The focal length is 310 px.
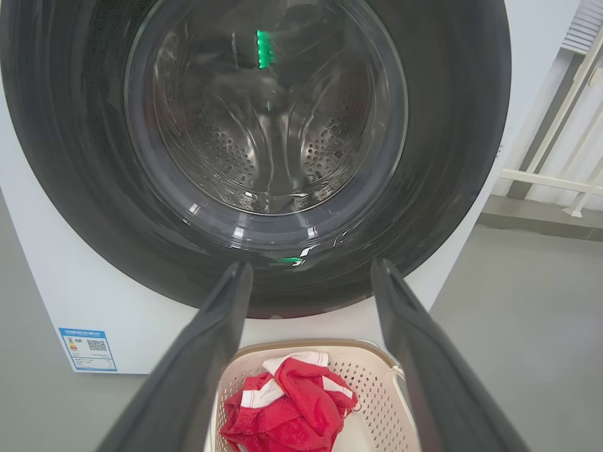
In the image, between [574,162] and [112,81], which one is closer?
[112,81]

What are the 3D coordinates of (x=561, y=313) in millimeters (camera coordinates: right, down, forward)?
(772, 261, 874)

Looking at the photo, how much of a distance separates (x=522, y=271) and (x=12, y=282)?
1.464 m

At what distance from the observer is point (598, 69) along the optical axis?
103.5 cm

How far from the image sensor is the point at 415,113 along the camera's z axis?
12.35 inches

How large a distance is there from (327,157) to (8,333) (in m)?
0.720

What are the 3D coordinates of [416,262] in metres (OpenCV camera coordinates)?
(0.149, 0.047, 0.395)

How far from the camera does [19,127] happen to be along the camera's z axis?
0.922 ft

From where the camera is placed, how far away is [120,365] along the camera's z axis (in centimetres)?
53.7

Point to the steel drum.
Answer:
(236, 157)

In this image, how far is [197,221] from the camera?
0.394 m

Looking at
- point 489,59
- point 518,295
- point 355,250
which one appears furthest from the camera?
point 518,295

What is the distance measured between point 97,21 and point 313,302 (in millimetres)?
377

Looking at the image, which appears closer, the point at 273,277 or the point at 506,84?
the point at 506,84

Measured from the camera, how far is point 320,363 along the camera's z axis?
50.2 cm

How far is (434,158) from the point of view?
33.1cm

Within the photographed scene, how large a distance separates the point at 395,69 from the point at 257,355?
0.440m

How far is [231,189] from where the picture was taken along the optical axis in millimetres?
416
